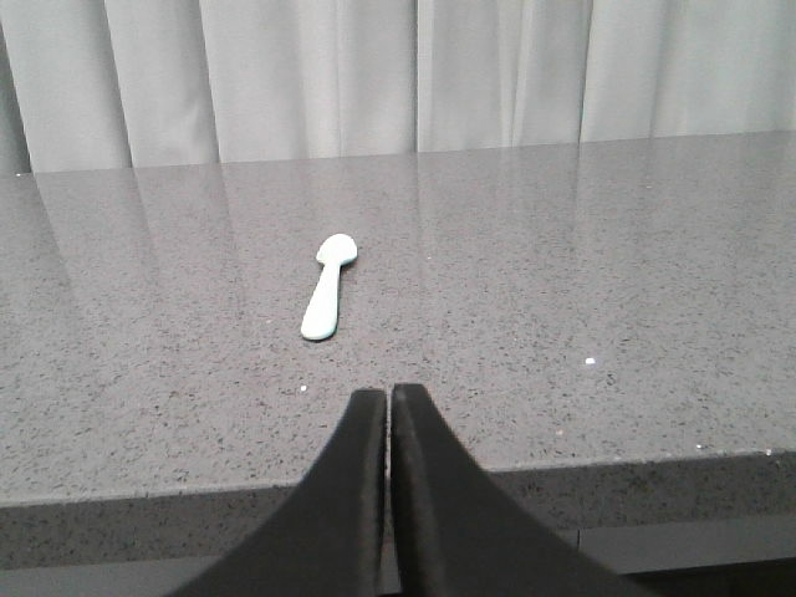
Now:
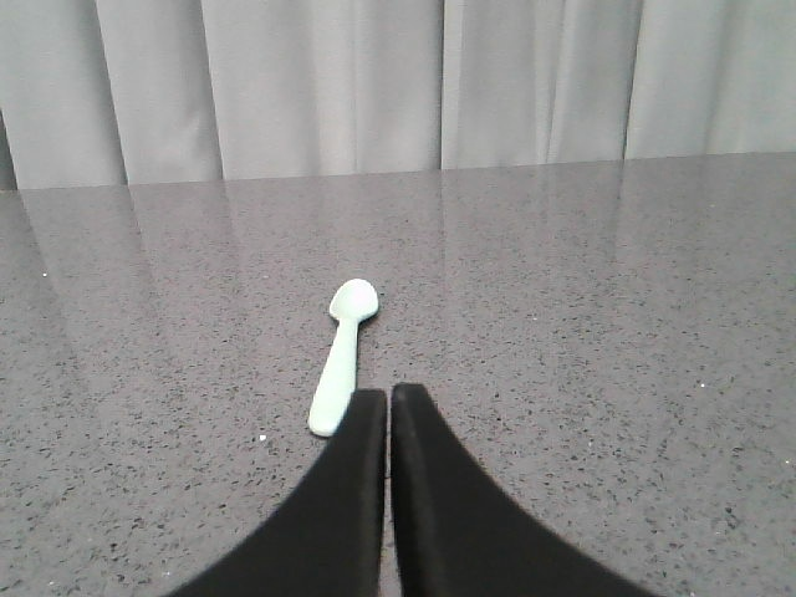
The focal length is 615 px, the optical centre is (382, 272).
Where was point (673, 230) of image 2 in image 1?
[610, 197]
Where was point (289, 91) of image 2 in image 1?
[278, 83]
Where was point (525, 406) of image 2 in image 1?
[470, 317]
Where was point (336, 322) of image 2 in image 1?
[322, 266]
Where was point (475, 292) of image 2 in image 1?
[439, 244]
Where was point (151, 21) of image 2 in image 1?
[154, 20]
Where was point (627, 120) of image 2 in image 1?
[581, 107]
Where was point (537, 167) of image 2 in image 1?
[501, 149]
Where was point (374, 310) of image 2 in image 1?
[354, 257]
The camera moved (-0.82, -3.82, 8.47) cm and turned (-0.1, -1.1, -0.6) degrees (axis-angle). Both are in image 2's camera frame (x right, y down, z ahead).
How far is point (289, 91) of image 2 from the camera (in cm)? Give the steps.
Match in image 1: (278, 83)
Lens distortion: small
Without the rotation = (278, 83) rotated by (0.1, 1.1, 0.6) degrees = (292, 81)
Parallax in y = 81 - 91 = -10 px
Pixels from centre = 81 - 272 = -191 px
Depth = (focal length * move down - pixels from centre * move ahead) / parallax = (615 * (-3.82) - (-191) * 8.47) / (-10) = (-2349.3 - (-1617.77)) / (-10) = -731.53 / (-10) = 73.2 cm
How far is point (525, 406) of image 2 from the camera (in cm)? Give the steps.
Match in image 1: (470, 317)
Lens distortion: small
Without the rotation = (470, 317) rotated by (0.1, 1.1, 0.6) degrees = (482, 317)
Parallax in y = 317 - 406 = -89 px
Pixels from centre = 317 - 272 = 45 px
Depth = (focal length * move down - pixels from centre * move ahead) / parallax = (615 * (-3.82) - 45 * 8.47) / (-89) = (-2349.3 - 381.15) / (-89) = -2730.45 / (-89) = 30.7 cm
